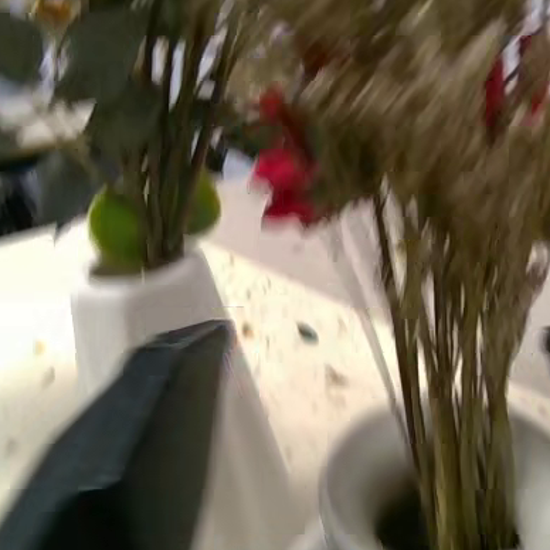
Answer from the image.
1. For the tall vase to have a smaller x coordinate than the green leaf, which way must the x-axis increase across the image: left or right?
Left.
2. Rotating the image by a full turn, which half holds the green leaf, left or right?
Left.
